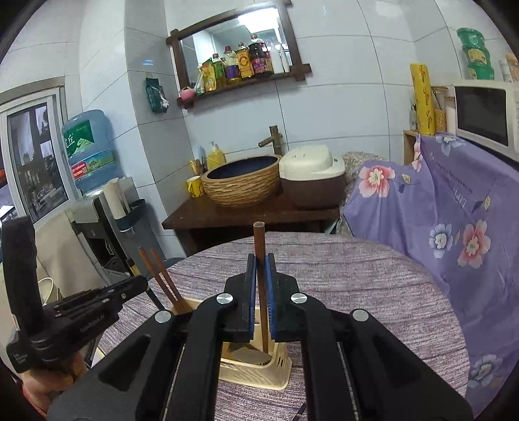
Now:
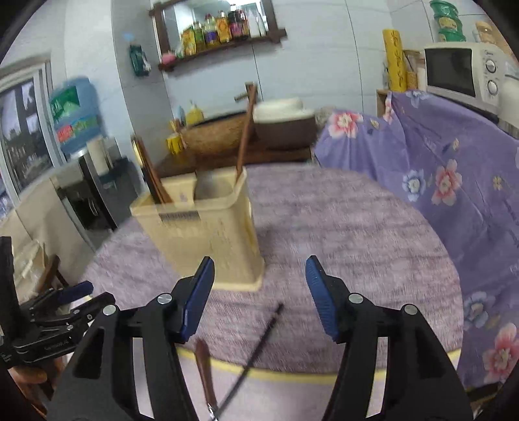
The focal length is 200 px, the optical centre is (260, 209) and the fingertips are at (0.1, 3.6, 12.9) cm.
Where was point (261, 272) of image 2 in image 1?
[288, 374]
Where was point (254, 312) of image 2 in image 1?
[280, 409]
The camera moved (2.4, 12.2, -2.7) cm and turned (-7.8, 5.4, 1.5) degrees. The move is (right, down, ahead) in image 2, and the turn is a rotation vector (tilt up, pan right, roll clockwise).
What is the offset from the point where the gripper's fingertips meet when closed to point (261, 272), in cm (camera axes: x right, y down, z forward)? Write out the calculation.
In image 1: (288, 374)
Lens distortion: too large to triangulate
Estimated depth ≈ 28.3 cm
Right of the camera ≈ 0.2 cm
Down from the camera ≈ 9.3 cm
From the fingertips = (right, down, depth) - fingertips = (0.2, 9.3, 28.3) - (0.1, 3.6, 12.9) = (0.1, 5.7, 15.4) cm
Between the fingers? no
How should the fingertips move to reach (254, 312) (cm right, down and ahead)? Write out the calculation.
In image 1: (280, 409)
Lens distortion: too large to triangulate
Estimated depth ≈ 23.8 cm
Right of the camera ≈ -0.7 cm
Down from the camera ≈ 13.6 cm
From the fingertips = (right, down, depth) - fingertips = (-0.7, 13.6, 23.8) - (0.1, 3.6, 12.9) = (-0.8, 10.0, 10.9) cm
Between the fingers? no
